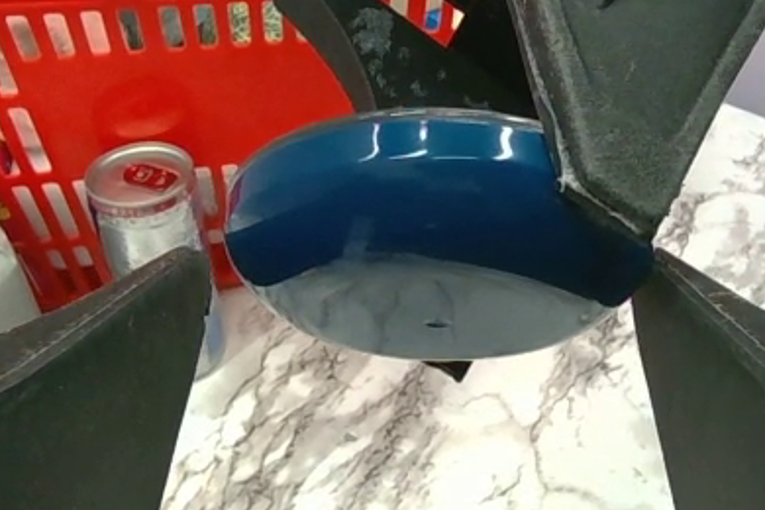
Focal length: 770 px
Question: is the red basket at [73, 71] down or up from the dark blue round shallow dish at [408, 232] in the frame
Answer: up

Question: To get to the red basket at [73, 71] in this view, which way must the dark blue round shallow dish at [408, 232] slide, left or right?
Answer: left

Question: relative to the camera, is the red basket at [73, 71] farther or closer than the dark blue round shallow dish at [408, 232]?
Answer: farther

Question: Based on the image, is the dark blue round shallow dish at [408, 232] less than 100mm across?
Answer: yes

